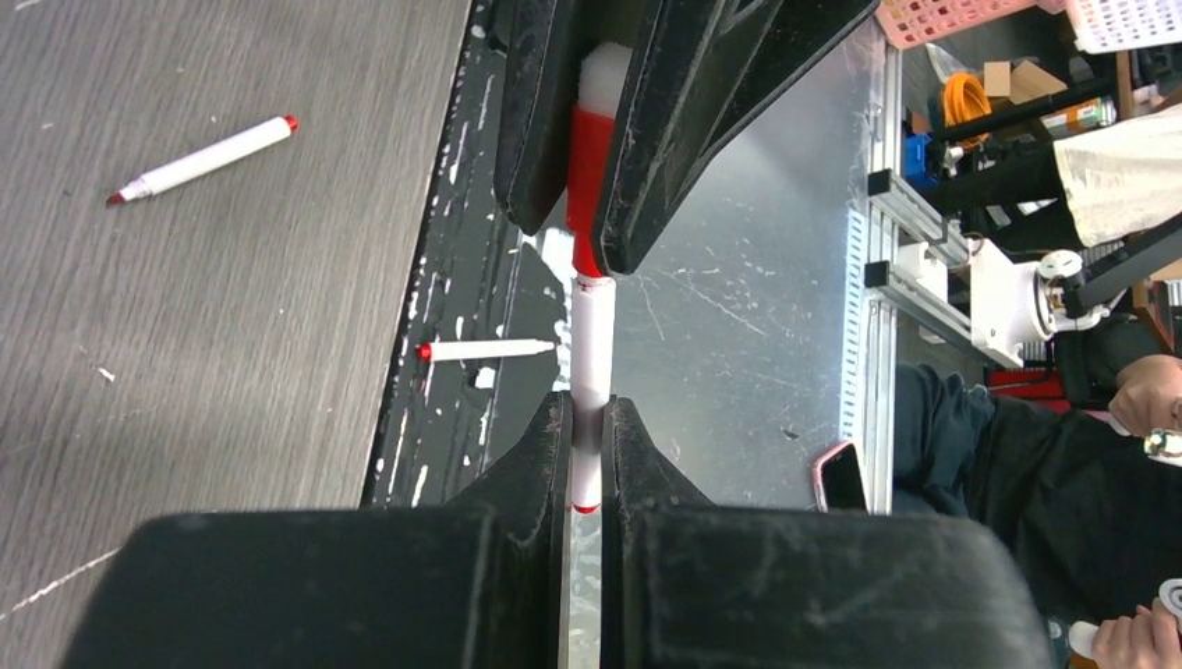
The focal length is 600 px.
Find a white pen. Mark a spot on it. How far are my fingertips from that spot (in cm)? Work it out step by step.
Where the fingertips would meet: pixel (580, 410), depth: about 14.9 cm
White pen: pixel (272, 131), depth: about 28.4 cm
Ahead = object depth - fingertip depth = 28.4 - 14.9 = 13.5 cm
Right of the fingertips: about -14.9 cm
Down from the fingertips: about -11.6 cm
Straight-line distance = sqrt(ahead^2 + right^2 + down^2) = sqrt(13.5^2 + (-14.9)^2 + (-11.6)^2) = 23.2 cm
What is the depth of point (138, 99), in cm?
25.8
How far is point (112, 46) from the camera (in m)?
0.253
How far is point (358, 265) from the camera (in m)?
0.314
